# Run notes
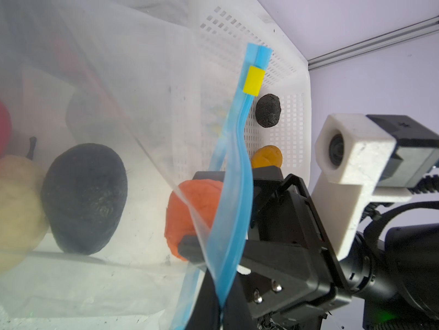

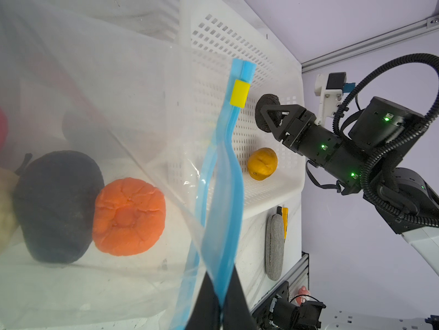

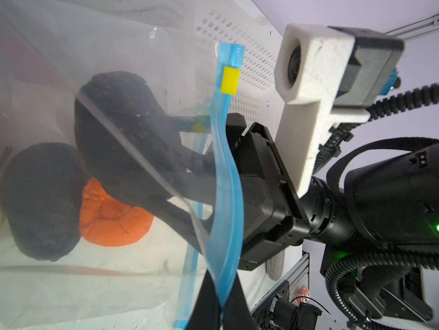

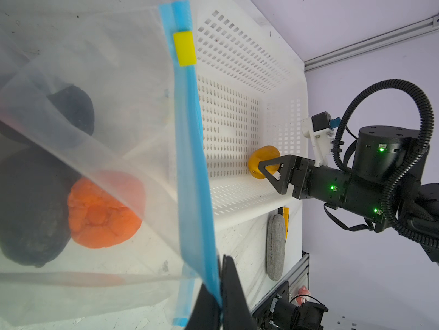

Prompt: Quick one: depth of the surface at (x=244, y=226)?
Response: Its depth is about 43.6 cm.

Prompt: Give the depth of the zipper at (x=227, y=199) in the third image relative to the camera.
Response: I'd estimate 9.3 cm.

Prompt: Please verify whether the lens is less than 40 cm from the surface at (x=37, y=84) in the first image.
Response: Yes.

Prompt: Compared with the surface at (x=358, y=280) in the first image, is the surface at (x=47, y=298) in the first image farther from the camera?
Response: Yes.

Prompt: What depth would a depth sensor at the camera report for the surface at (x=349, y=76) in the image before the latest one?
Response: Its depth is about 8.2 cm.

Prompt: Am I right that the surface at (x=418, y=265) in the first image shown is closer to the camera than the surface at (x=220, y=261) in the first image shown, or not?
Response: No.

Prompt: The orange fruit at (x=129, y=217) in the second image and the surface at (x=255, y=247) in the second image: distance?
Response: I get 37.6 cm.

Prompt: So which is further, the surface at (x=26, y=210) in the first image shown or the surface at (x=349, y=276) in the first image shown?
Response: the surface at (x=26, y=210) in the first image shown

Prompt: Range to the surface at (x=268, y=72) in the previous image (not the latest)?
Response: About 38.0 cm.

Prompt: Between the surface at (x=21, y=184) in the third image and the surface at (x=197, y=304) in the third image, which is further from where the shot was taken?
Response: The more distant is the surface at (x=21, y=184) in the third image.

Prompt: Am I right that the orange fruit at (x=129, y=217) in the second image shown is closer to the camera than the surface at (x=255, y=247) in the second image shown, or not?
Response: Yes.

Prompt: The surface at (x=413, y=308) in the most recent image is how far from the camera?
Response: That's 56.1 cm.

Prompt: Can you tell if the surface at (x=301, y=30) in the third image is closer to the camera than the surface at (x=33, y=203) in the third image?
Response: Yes.

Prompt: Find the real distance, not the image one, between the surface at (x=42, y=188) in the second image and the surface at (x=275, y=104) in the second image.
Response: 35.4 cm

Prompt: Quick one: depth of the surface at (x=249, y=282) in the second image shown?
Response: About 46.0 cm.

